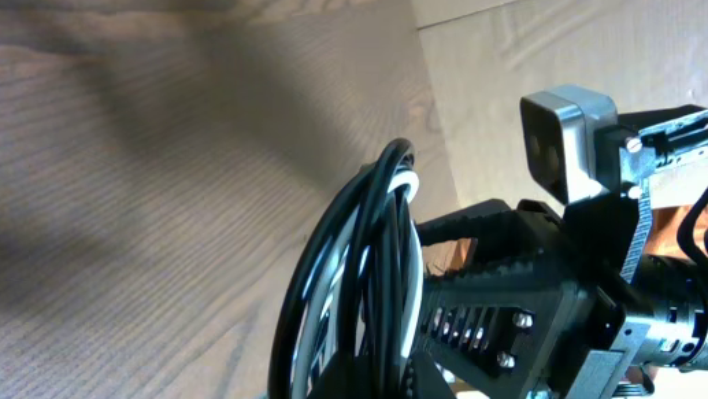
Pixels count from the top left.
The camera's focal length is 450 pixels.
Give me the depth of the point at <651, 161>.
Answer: Roughly 15.5 centimetres from the viewpoint.
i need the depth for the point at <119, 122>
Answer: About 24.9 centimetres.
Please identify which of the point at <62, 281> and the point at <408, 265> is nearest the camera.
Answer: The point at <408, 265> is closer.
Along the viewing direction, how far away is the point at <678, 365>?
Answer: Its depth is about 19.4 centimetres.
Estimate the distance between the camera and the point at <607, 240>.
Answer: Approximately 17.8 centimetres.
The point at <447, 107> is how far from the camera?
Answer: Somewhere near 84.5 centimetres.
